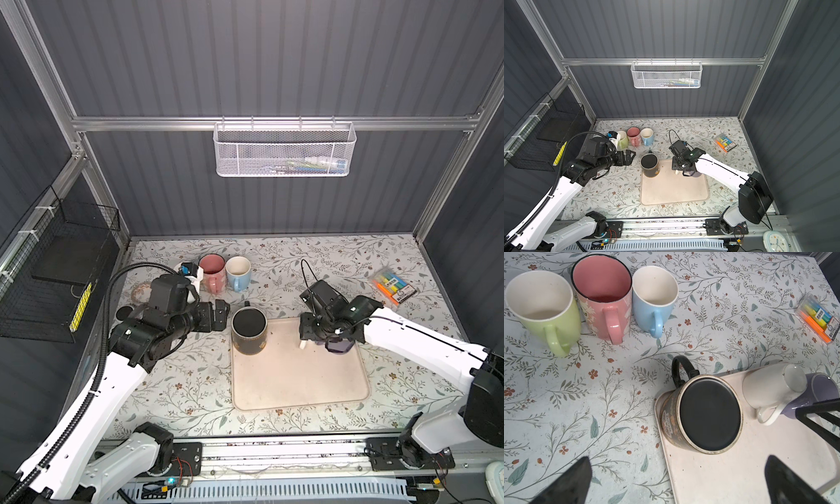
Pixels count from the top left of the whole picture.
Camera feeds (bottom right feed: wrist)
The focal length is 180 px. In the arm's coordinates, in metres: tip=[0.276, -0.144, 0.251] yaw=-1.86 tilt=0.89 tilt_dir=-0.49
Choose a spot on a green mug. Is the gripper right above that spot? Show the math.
Green mug: pixel (547, 309)
Where the gripper would land: (643, 453)
Error right in the picture ≈ -0.189 m
Error up in the picture ≈ 0.221 m
Picture right, in the arm's axes = (cos(yaw), sin(yaw)) = (cos(-1.86), sin(-1.86)) = (-0.285, -0.958)
Picture up, in the arm's axes = (-sin(yaw), cos(yaw)) = (0.958, -0.285)
Move = error right · picture right + error up · picture up = -0.189 · (-0.285, -0.958) + 0.221 · (0.958, -0.285) = (0.266, 0.118) m
Target = tip + move = (0.276, -0.144) + (0.266, 0.118) = (0.542, -0.026) m
Distance to move = √(0.266² + 0.118²) = 0.291 m
Lined up (within 0.02 m)? 0.291 ≥ 0.02, so no
